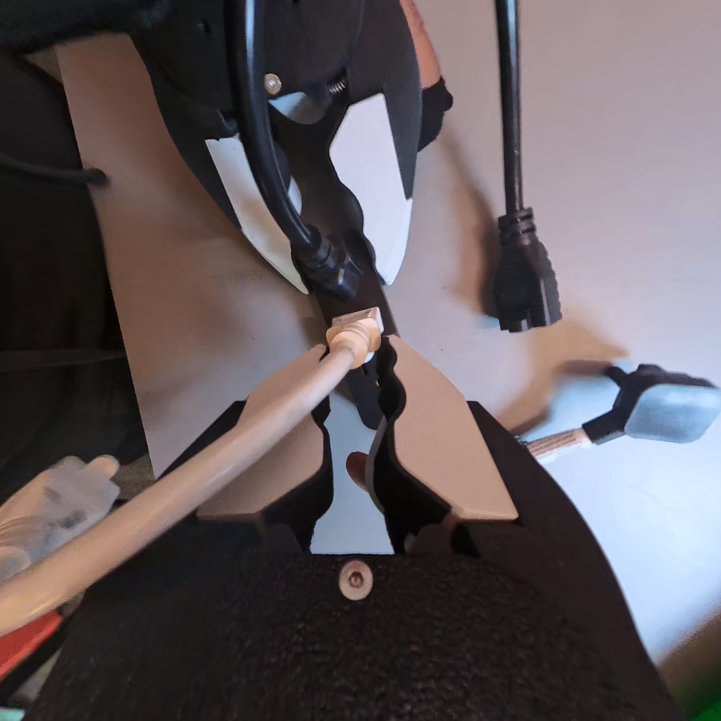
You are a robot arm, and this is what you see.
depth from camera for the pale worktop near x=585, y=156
Roughly 16.9 centimetres

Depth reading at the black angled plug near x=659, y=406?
Roughly 14.5 centimetres

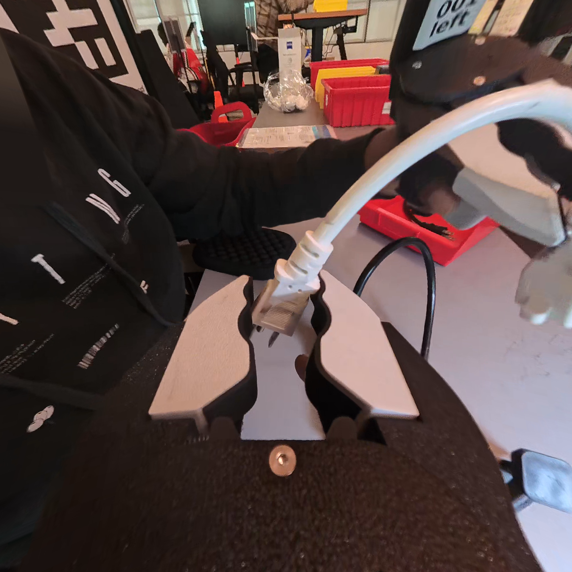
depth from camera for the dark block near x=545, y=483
Roughly 18.0 centimetres

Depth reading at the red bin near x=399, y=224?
Roughly 41.1 centimetres

